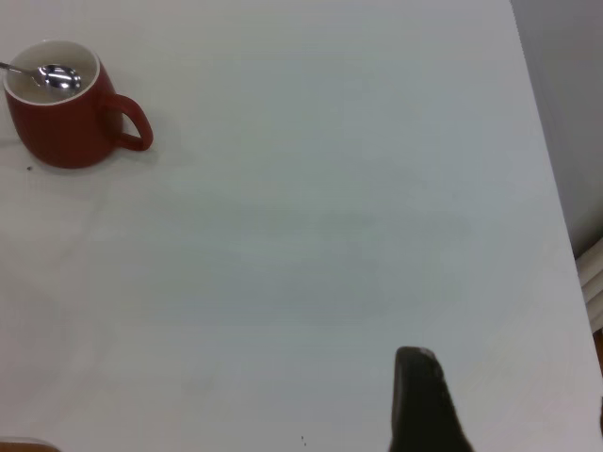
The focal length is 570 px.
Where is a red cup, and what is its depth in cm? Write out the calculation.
Pixel: (61, 123)
Edge pixels: (57, 40), (93, 164)
Apparent size = √((93 − 57)² + (164 − 40)²) = 129 px
Real size ≈ 11.1 cm
Depth = focal length × real size / apparent size = 570 × 11.1 / 129 = 49.0 cm
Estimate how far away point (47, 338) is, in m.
0.47
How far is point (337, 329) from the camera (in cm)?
48.6
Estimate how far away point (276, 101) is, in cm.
60.8
